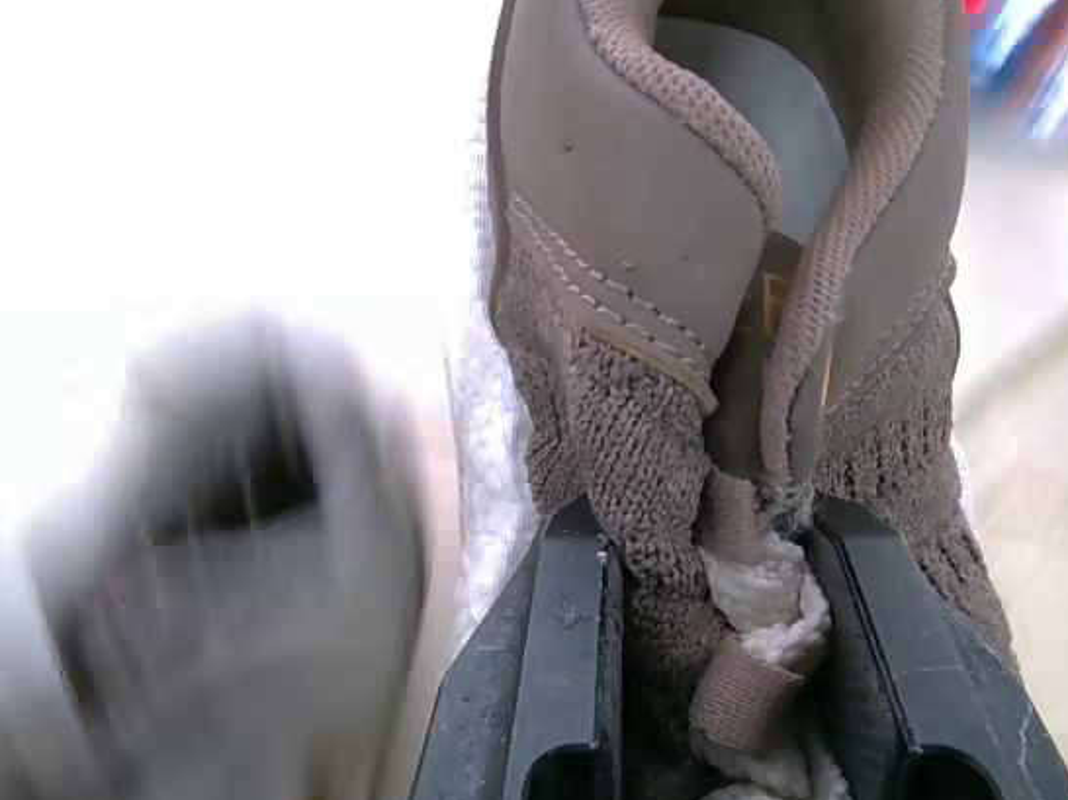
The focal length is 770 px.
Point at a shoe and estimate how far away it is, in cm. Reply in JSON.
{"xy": [728, 163], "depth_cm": 7.2}
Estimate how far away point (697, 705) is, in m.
0.074
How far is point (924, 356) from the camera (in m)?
0.093
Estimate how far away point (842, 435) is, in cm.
8.8
